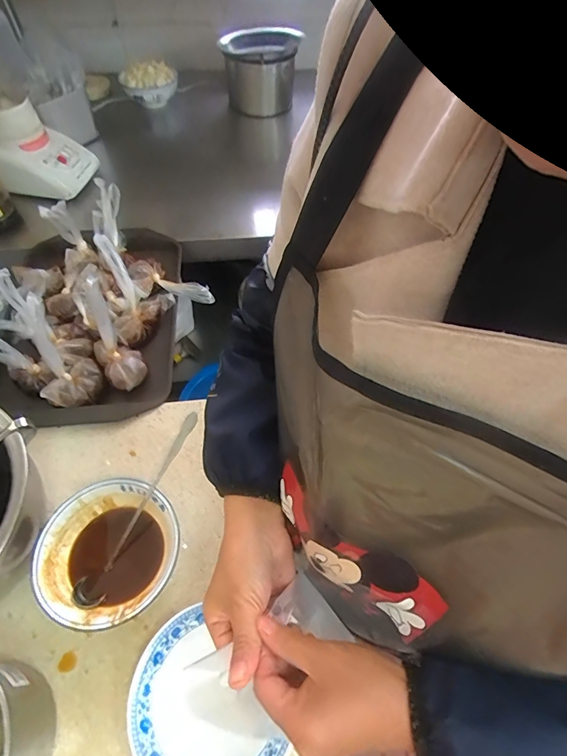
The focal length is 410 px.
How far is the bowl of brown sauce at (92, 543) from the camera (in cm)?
48.9
